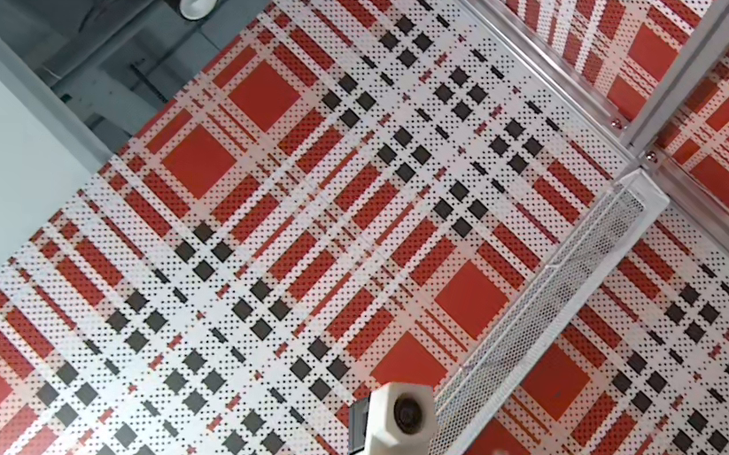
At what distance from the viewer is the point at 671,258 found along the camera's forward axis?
2.346ft

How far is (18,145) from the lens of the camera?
961mm

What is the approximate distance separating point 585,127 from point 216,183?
0.496 m

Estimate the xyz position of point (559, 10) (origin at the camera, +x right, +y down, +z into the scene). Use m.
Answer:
(0.237, -0.246, 0.686)

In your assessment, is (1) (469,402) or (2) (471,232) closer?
(1) (469,402)

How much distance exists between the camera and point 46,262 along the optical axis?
87.7cm

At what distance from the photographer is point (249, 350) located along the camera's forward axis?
0.806 metres

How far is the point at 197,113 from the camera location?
88.1 cm

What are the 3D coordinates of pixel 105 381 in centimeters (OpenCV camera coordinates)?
(-30.0, 17.8, 83.4)

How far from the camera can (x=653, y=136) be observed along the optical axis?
645 mm

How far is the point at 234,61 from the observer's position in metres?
0.886

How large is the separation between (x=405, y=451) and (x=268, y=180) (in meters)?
0.560

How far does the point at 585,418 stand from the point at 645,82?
393 millimetres

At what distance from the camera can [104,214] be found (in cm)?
87.6

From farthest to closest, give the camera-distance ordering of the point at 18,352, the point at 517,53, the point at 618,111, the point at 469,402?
the point at 18,352 → the point at 517,53 → the point at 618,111 → the point at 469,402

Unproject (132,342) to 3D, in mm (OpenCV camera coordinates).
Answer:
(-272, 135, 837)

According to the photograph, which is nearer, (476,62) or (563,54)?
(563,54)

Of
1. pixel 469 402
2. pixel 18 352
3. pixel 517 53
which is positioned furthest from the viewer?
pixel 18 352

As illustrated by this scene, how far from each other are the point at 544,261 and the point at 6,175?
0.736m

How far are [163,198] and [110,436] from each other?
0.281 m

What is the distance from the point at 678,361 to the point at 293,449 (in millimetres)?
494

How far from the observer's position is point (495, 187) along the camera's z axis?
2.567 ft

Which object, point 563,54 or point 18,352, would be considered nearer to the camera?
point 563,54
